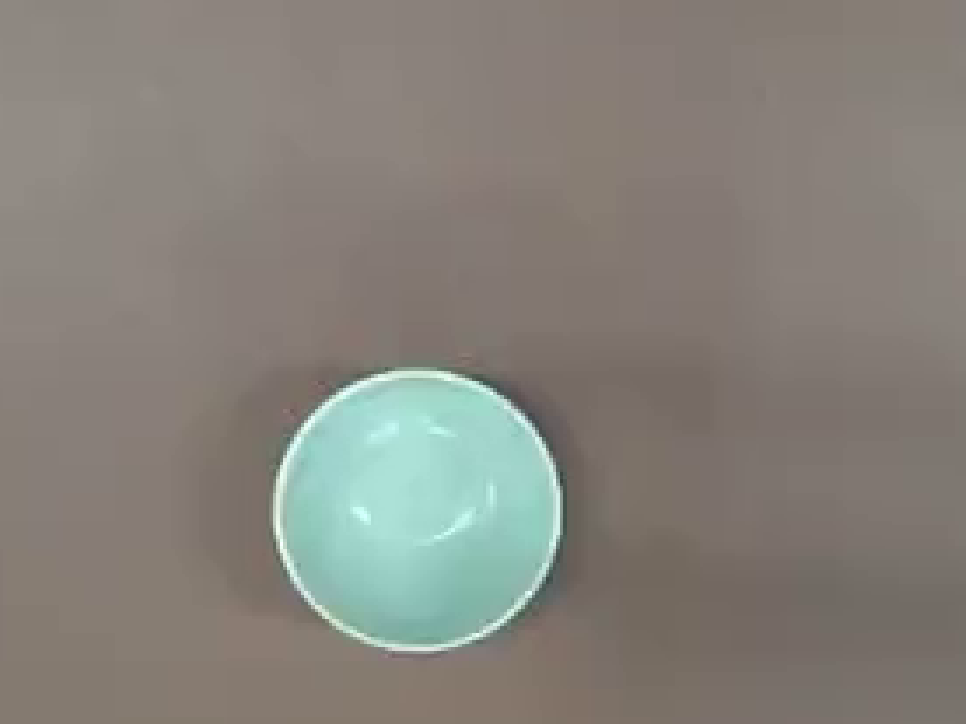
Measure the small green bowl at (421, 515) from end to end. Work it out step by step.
True size ≈ 12.4 cm
Edge pixels: (274, 510), (565, 510)
Apparent size = 565 - 274 = 291 px
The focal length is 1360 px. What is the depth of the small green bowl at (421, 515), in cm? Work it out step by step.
Depth = focal length · true size / apparent size = 1360 · 12.4 / 291 = 58.0 cm
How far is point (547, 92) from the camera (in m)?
0.593
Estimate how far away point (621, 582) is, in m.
0.625
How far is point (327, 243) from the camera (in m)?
0.603
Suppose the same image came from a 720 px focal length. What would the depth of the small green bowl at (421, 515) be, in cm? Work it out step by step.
Depth = focal length · true size / apparent size = 720 · 12.4 / 291 = 30.7 cm
